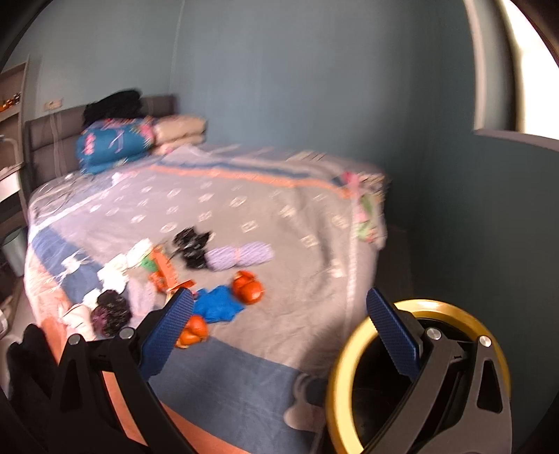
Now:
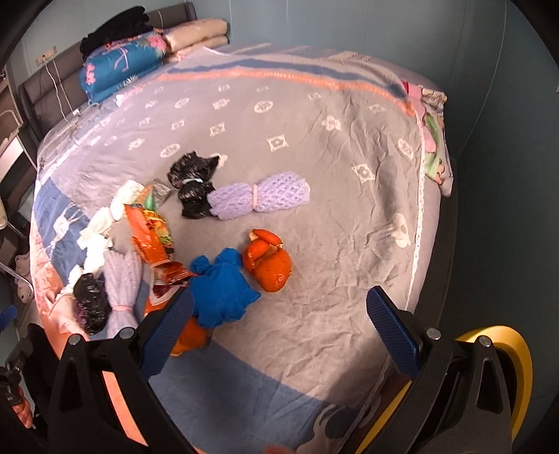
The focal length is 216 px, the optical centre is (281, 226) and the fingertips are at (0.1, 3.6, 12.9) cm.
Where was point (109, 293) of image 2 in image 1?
[131, 304]
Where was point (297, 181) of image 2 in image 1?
[264, 246]
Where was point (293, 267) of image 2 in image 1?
[264, 292]
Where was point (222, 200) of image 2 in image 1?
[215, 256]
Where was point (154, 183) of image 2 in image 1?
[163, 245]
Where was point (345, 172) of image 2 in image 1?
[296, 242]
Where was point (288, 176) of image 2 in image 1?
[258, 244]
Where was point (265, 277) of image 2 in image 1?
[247, 295]
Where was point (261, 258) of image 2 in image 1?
[243, 286]
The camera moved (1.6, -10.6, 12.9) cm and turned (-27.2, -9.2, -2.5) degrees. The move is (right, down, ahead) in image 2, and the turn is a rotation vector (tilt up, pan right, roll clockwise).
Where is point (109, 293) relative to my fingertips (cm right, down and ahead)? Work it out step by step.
In image 1: (131, 304)
Lens distortion: large, but it mostly cancels out here
Corrected for the turn = (131, 304) rotated by (27.2, 9.2, 2.5) degrees = (182, 191)
Parallax in y = 191 − 293 = -102 px
Pixels from centre = 191 − 226 = -35 px
Depth = (focal length × move down − pixels from centre × move ahead) ÷ parallax = (216 × (-10.6) − (-35) × 12.9) ÷ (-102) = (-2289.6 − (-451.5)) ÷ (-102) = -1838.1 ÷ (-102) = 18.0 cm
Right of the camera ≈ -19.8 cm
Down from the camera ≈ 7.7 cm
From the fingertips = (right, down, depth) − fingertips = (-19.8, 7.7, 18.0) − (0.1, 3.6, 12.9) = (-19.9, 4.1, 5.1) cm
Between the fingers? no
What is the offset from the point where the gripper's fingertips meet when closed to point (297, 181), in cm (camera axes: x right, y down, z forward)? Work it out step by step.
In image 1: (264, 246)
Lens distortion: small
Corrected for the turn = (264, 246) rotated by (27.2, 9.2, 2.5) degrees = (301, 139)
Parallax in y = 139 − 181 = -42 px
Pixels from centre = 139 − 226 = -87 px
Depth = (focal length × move down − pixels from centre × move ahead) ÷ parallax = (216 × (-10.6) − (-87) × 12.9) ÷ (-42) = (-2289.6 − (-1122.3)) ÷ (-42) = -1167.3 ÷ (-42) = 27.8 cm
Right of the camera ≈ 2.1 cm
Down from the camera ≈ -6.0 cm
From the fingertips = (right, down, depth) − fingertips = (2.1, -6.0, 27.8) − (0.1, 3.6, 12.9) = (2.0, -9.6, 14.9) cm
Between the fingers? no
